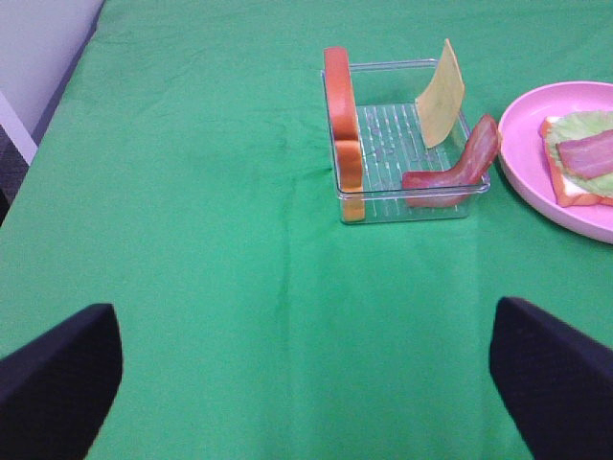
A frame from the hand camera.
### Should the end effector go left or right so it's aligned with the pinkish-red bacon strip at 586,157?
Right

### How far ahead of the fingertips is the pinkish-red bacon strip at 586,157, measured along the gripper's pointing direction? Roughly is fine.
0.33 m

